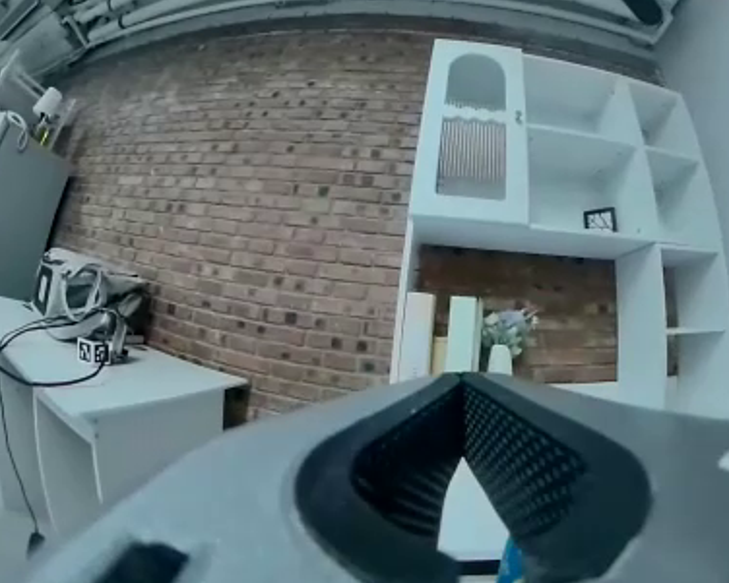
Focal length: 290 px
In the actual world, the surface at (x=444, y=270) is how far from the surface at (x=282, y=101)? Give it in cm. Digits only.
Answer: 107.3
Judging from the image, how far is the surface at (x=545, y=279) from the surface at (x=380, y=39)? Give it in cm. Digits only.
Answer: 140.4
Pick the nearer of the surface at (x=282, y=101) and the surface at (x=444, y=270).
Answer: surface at (x=444, y=270)
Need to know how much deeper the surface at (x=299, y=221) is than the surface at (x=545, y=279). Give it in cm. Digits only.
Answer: 22.0
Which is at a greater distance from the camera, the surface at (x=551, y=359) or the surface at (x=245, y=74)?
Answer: surface at (x=245, y=74)
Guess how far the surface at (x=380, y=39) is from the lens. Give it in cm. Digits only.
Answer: 116.0
